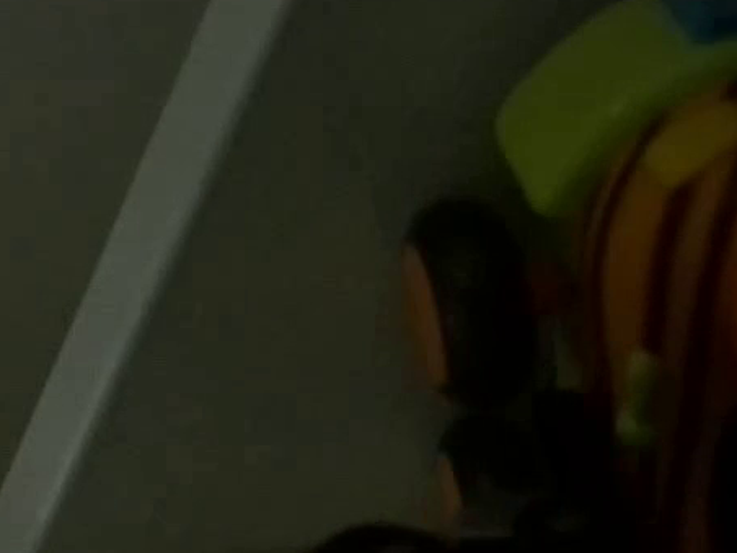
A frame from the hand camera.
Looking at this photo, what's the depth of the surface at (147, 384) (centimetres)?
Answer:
Around 16.8 cm.
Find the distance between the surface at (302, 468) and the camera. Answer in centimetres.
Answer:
Around 18.8 cm.
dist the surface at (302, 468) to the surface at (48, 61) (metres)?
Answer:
Around 0.286 m.
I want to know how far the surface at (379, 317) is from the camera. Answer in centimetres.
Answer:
Around 17.6 cm.
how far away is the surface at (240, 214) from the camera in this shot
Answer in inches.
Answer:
Around 6.2 in.
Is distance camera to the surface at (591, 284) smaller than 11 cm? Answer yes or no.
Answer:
No.
